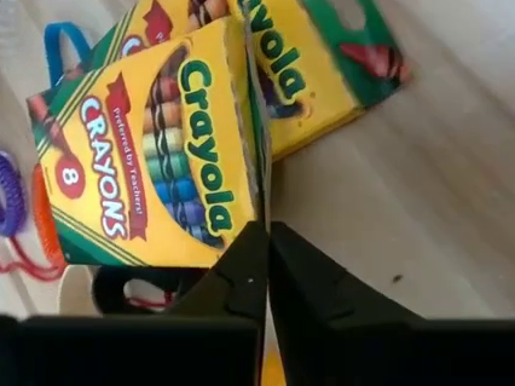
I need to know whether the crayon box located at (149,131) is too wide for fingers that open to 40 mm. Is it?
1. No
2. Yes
2.
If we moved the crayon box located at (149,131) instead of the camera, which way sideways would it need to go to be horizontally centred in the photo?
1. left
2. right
2.
